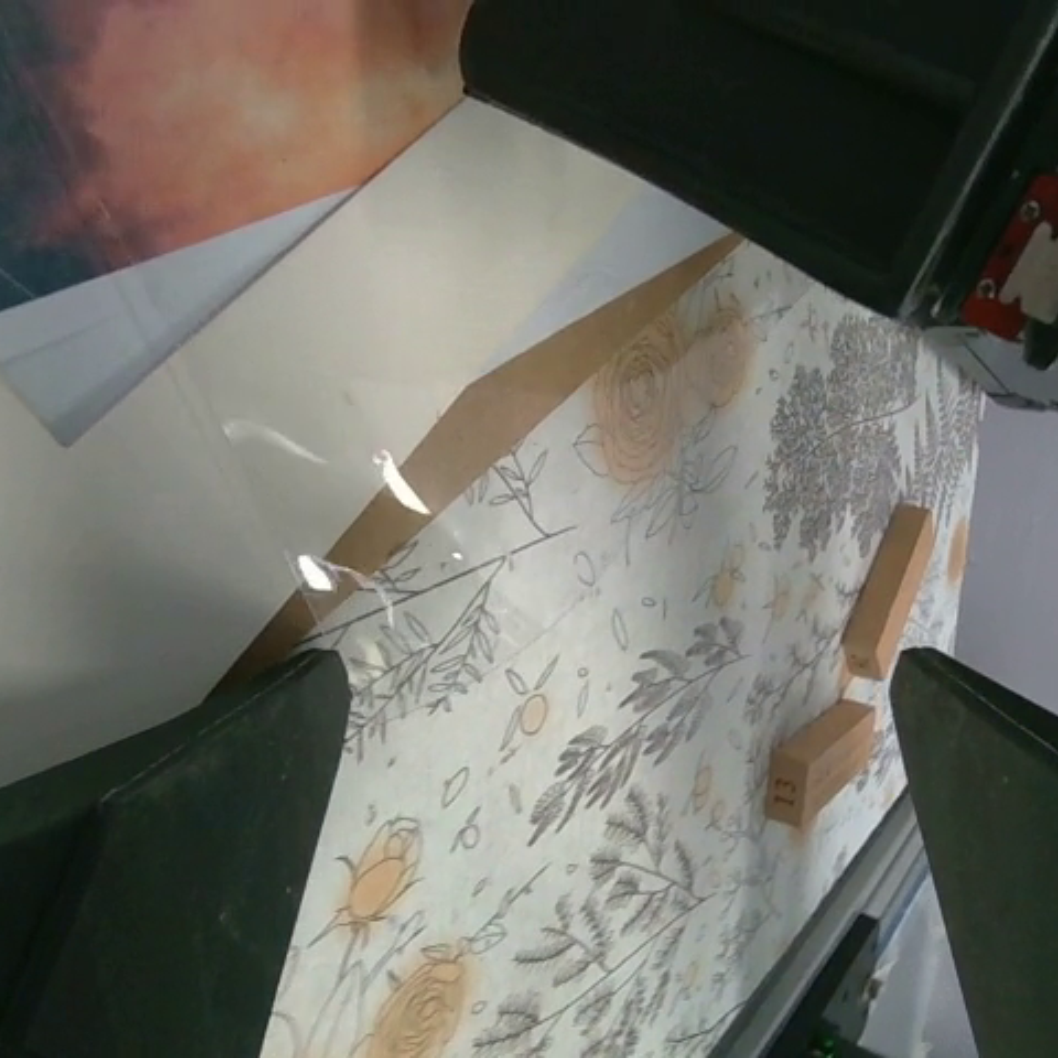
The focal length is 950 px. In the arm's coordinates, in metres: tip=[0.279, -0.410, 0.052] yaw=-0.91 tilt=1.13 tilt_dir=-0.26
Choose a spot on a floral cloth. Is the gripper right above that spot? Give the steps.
Floral cloth: at (563, 891)
Where the gripper would land: (423, 608)
Gap right in the picture ≈ 0.041 m
Gap up in the picture ≈ -0.086 m
Picture right, in the arm's axes = (cos(yaw), sin(yaw)) = (cos(-0.91), sin(-0.91)) = (0.614, -0.790)
Picture up, in the arm's axes = (-sin(yaw), cos(yaw)) = (0.790, 0.614)
Move = gap right * picture right + gap up * picture up = 0.041 * (0.614, -0.790) + (-0.086) * (0.790, 0.614) = (-0.043, -0.085) m
Target = tip + move = (0.279, -0.410) + (-0.043, -0.085) = (0.236, -0.495) m
Length of the move = sqrt((-0.043)^2 + (-0.085)^2) = 0.095 m
Lined up (within 0.02 m)? 0.095 >= 0.02, so no
